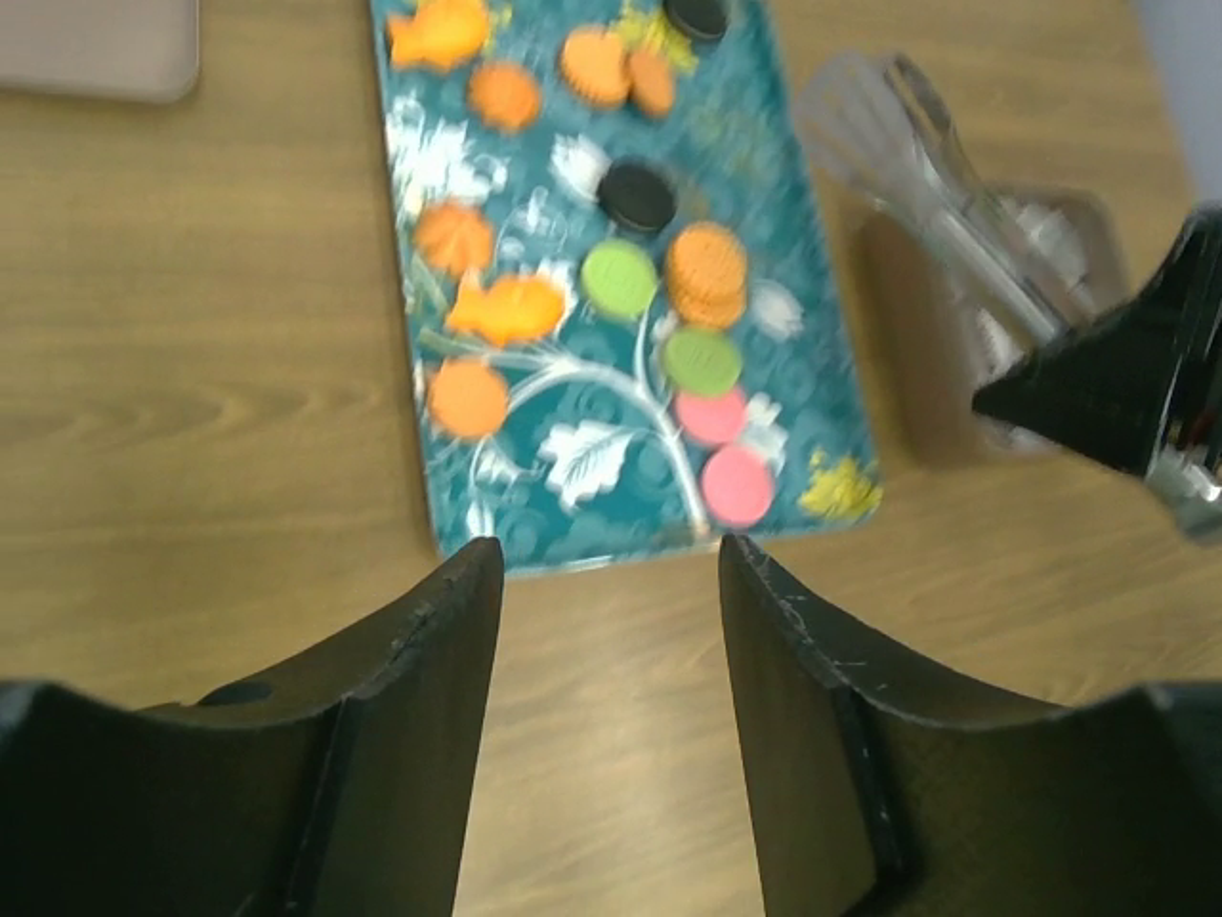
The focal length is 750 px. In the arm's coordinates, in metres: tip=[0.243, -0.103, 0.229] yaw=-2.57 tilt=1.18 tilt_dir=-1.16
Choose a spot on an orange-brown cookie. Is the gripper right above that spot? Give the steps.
Orange-brown cookie: at (451, 237)
Spot straight below the gripper: (441, 621)
Error right in the picture ≈ -0.009 m
Error up in the picture ≈ 0.190 m
Picture right, in the arm's axes = (cos(yaw), sin(yaw)) = (cos(-2.57), sin(-2.57)) = (-0.841, -0.541)
Picture up, in the arm's axes = (-sin(yaw), cos(yaw)) = (0.541, -0.841)
Move = error right × picture right + error up × picture up = -0.009 × (-0.841, -0.541) + 0.190 × (0.541, -0.841) = (0.110, -0.155) m
Goal = tip + move = (0.243, -0.103) + (0.110, -0.155) = (0.353, -0.258) m
Length of the move = √(0.110² + (-0.155)²) = 0.190 m
Lined up (within 0.02 m)? 0.190 ≥ 0.02, so no
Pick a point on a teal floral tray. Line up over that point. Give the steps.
Teal floral tray: at (587, 478)
Spot straight below the gripper: (441, 621)
Error right in the picture ≈ 0.070 m
Error up in the picture ≈ 0.074 m
Picture right, in the arm's axes = (cos(yaw), sin(yaw)) = (cos(-2.57), sin(-2.57)) = (-0.841, -0.541)
Picture up, in the arm's axes = (-sin(yaw), cos(yaw)) = (0.541, -0.841)
Move = error right × picture right + error up × picture up = 0.070 × (-0.841, -0.541) + 0.074 × (0.541, -0.841) = (-0.019, -0.100) m
Goal = tip + move = (0.243, -0.103) + (-0.019, -0.100) = (0.224, -0.203) m
Length of the move = √((-0.019)² + (-0.100)²) = 0.102 m
Lined up already (within 0.02 m)? 0.102 ≥ 0.02, so no
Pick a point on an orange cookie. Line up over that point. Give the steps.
Orange cookie: at (503, 90)
Spot straight below the gripper: (441, 621)
Error right in the picture ≈ 0.013 m
Error up in the picture ≈ 0.284 m
Picture right, in the arm's axes = (cos(yaw), sin(yaw)) = (cos(-2.57), sin(-2.57)) = (-0.841, -0.541)
Picture up, in the arm's axes = (-sin(yaw), cos(yaw)) = (0.541, -0.841)
Move = error right × picture right + error up × picture up = 0.013 × (-0.841, -0.541) + 0.284 × (0.541, -0.841) = (0.143, -0.246) m
Goal = tip + move = (0.243, -0.103) + (0.143, -0.246) = (0.386, -0.349) m
Length of the move = √(0.143² + (-0.246)²) = 0.285 m
Lined up already (within 0.02 m)? 0.285 ≥ 0.02, so no
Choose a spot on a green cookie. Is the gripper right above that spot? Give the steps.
Green cookie: at (617, 268)
Spot straight below the gripper: (441, 621)
Error right in the picture ≈ 0.083 m
Error up in the picture ≈ 0.194 m
Picture right, in the arm's axes = (cos(yaw), sin(yaw)) = (cos(-2.57), sin(-2.57)) = (-0.841, -0.541)
Picture up, in the arm's axes = (-sin(yaw), cos(yaw)) = (0.541, -0.841)
Move = error right × picture right + error up × picture up = 0.083 × (-0.841, -0.541) + 0.194 × (0.541, -0.841) = (0.035, -0.208) m
Goal = tip + move = (0.243, -0.103) + (0.035, -0.208) = (0.278, -0.311) m
Length of the move = √(0.035² + (-0.208)²) = 0.211 m
Lined up (within 0.02 m)? 0.211 ≥ 0.02, so no
